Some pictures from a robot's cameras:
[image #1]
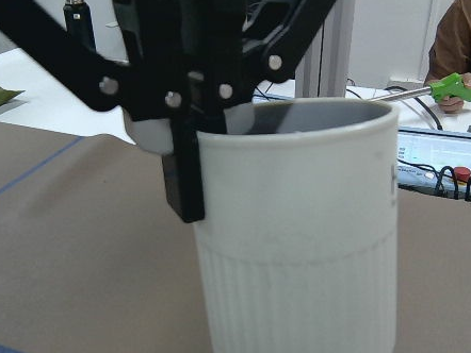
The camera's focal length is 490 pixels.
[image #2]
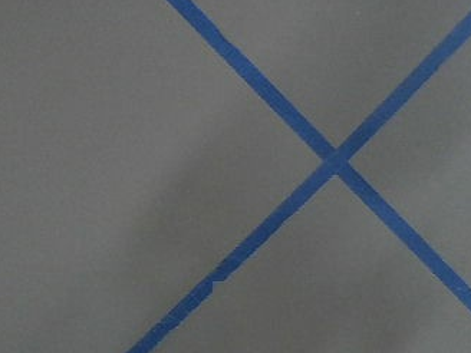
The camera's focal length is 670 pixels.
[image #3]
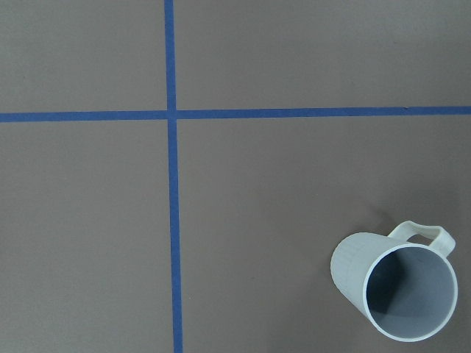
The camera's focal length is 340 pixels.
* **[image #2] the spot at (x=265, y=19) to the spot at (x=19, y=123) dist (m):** 0.154
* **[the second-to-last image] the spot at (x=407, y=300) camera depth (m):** 0.393
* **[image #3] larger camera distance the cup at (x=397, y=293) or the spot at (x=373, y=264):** cup at (x=397, y=293)
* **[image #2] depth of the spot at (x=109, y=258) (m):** 0.404
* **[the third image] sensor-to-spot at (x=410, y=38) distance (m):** 0.392
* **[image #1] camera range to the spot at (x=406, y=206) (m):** 0.634
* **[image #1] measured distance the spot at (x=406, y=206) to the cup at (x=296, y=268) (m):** 0.505
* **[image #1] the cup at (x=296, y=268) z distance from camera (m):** 0.171
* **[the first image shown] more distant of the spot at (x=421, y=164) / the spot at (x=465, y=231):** spot at (x=421, y=164)
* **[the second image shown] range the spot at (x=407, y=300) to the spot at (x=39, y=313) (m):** 0.222
